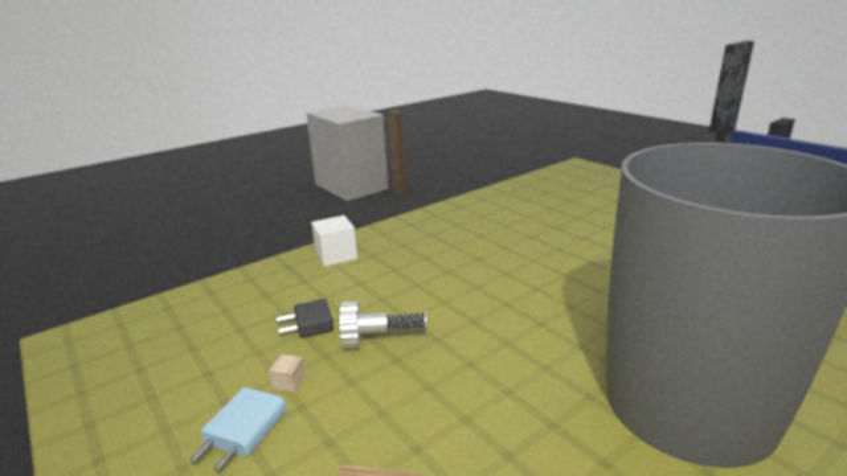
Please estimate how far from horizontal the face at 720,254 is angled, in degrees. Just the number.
90

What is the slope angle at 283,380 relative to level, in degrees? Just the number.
90

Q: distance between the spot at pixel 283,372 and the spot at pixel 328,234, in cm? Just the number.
20.3

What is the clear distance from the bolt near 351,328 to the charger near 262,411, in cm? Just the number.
6.8

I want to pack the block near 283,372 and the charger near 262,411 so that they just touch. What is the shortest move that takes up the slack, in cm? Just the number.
1.7

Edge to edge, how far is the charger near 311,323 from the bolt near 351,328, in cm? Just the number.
1.1

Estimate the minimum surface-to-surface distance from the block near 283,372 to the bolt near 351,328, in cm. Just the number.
3.4

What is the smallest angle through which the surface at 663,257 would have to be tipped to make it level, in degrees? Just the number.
89

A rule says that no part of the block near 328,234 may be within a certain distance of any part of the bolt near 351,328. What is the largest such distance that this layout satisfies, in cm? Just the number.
12.9

